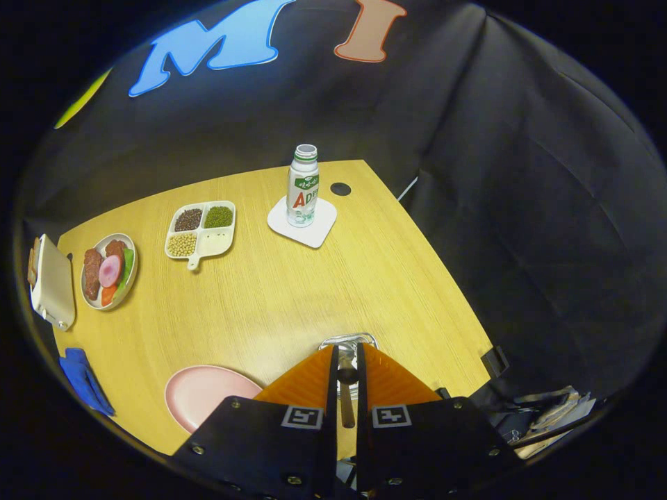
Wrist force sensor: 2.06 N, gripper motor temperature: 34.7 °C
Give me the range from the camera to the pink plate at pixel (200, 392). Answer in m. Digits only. 0.248
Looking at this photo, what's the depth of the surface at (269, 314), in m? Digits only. 0.375
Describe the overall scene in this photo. A gripper reaches over a light wooden table set against black fabric, with large colorful letters at the top. On the table are a white bottle on a white coaster, a divided dish of beans or grains, a bowl of colorful food items and a pink plate. A blue cloth-like item and a white object sit near the left edge.
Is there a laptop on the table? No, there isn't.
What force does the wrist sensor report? 2.06 N
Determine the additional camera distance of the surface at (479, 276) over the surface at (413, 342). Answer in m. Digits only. 0.376
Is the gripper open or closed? The gripper looks closed or nearly closed.
